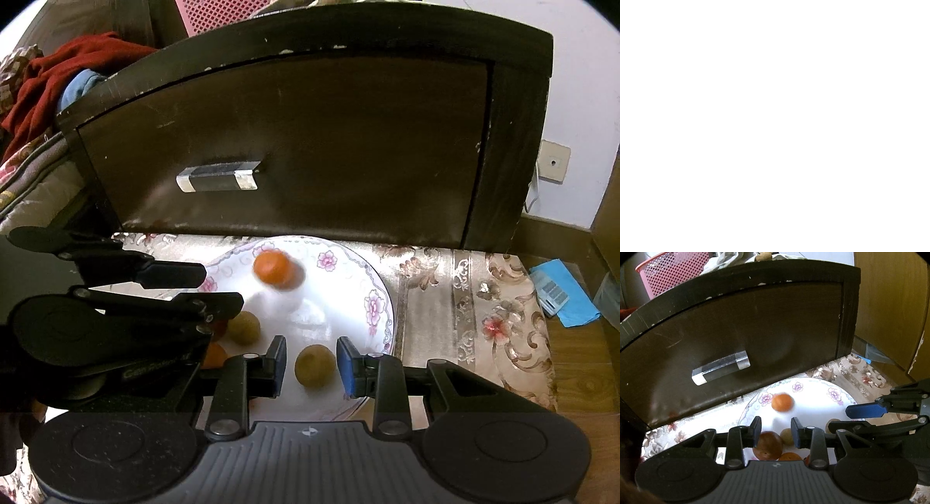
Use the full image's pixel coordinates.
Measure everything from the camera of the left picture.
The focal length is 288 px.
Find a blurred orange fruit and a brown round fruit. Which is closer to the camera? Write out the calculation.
Blurred orange fruit: at (276, 268), depth ≈ 23.7 cm
Brown round fruit: at (315, 365), depth ≈ 17.3 cm
Depths: 17.3 < 23.7
Answer: brown round fruit
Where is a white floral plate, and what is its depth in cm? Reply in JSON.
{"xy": [341, 307], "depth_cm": 22.0}
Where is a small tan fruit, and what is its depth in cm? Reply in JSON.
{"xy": [243, 327], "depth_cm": 20.8}
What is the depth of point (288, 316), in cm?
22.9
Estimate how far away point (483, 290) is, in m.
0.217
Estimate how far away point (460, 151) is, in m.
0.179
